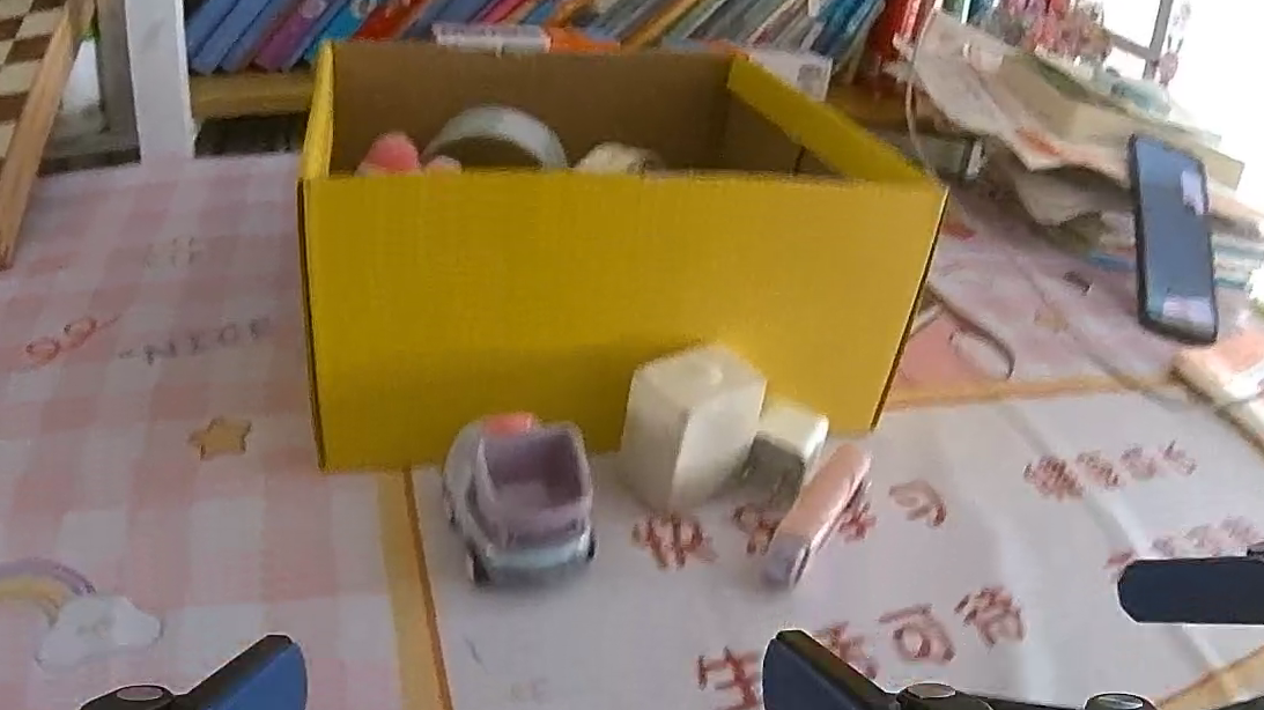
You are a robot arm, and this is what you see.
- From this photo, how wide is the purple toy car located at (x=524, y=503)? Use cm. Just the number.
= 4.7
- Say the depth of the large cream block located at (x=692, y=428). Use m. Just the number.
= 0.290
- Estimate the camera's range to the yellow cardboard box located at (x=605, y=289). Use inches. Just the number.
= 11.5
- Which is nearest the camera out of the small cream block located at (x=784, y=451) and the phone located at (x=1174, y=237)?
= small cream block
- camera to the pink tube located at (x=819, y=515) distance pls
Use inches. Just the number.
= 11.3
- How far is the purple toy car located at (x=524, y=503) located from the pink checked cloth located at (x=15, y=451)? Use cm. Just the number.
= 21.7
